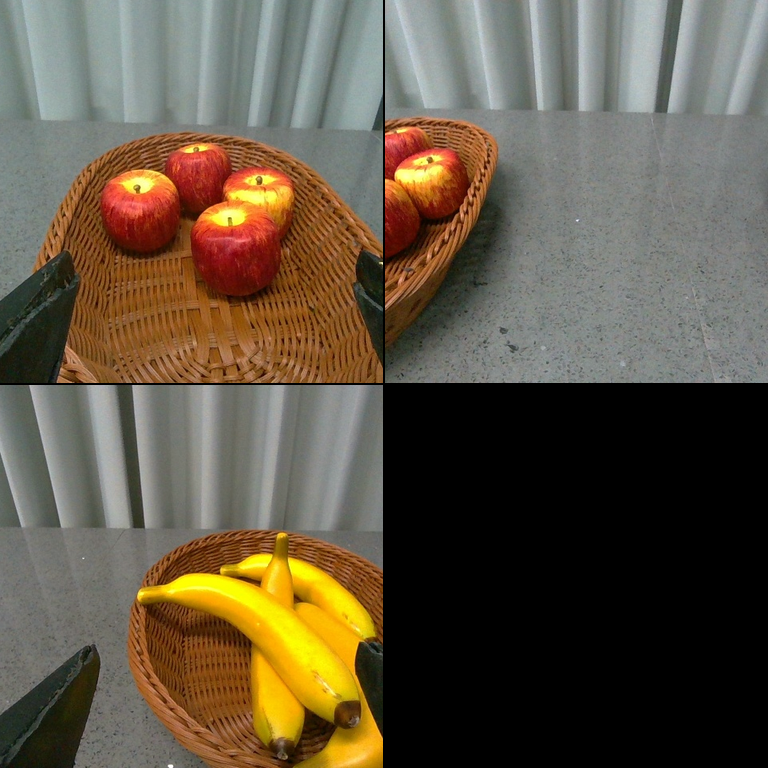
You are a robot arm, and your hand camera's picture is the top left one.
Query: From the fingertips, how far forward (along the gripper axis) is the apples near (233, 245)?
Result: Roughly 11.0 centimetres
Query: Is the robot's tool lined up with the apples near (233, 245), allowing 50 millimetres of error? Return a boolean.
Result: False
